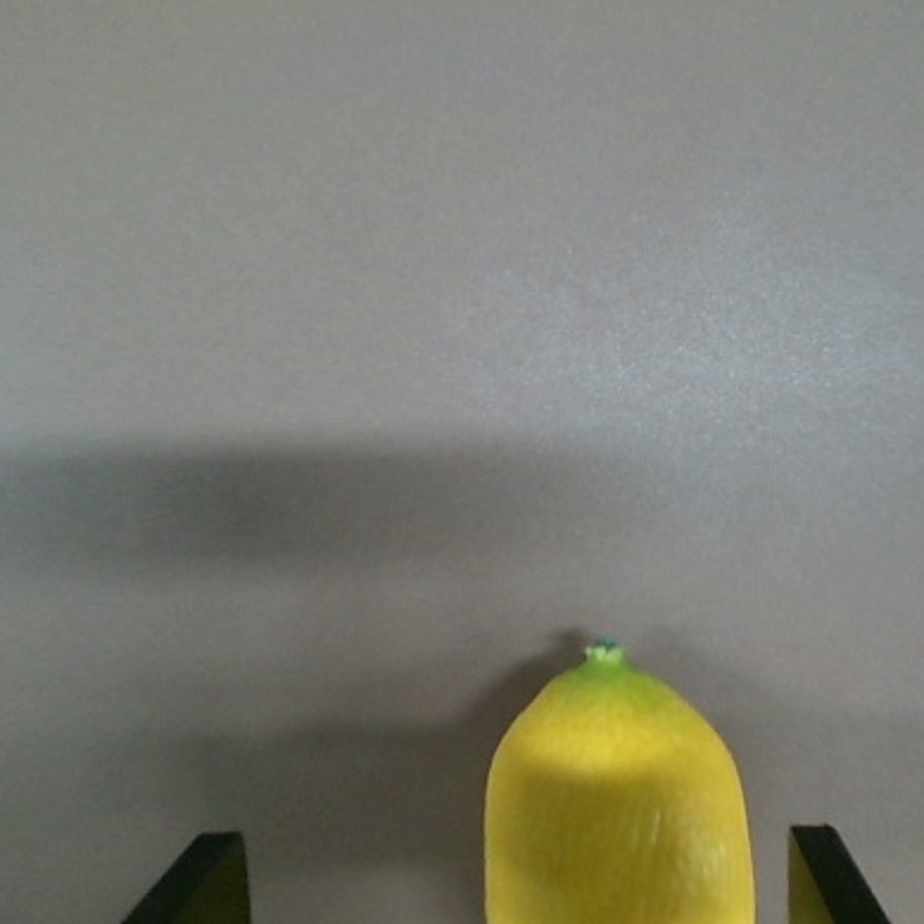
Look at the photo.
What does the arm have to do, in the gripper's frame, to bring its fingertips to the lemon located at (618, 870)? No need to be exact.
right: 2 cm, then down: 1 cm, then forward: 1 cm
